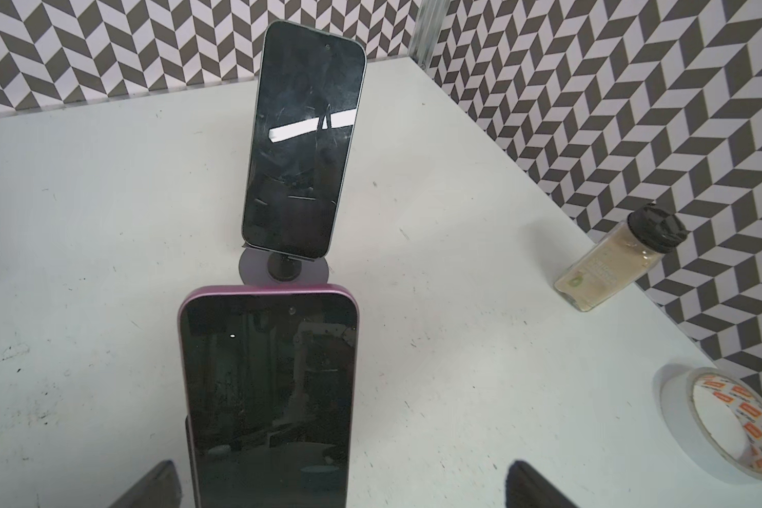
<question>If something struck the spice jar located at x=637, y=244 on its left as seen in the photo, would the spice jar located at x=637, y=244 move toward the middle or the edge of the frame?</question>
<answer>The edge</answer>
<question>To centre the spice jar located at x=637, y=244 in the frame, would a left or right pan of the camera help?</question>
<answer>Right</answer>
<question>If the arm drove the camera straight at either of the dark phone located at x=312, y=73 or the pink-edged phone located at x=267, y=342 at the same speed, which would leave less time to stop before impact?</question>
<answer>The pink-edged phone</answer>
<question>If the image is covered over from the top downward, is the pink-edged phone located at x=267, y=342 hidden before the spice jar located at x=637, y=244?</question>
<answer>No</answer>
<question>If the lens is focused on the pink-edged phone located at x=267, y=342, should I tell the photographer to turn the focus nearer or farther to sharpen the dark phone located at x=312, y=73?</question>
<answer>Farther</answer>
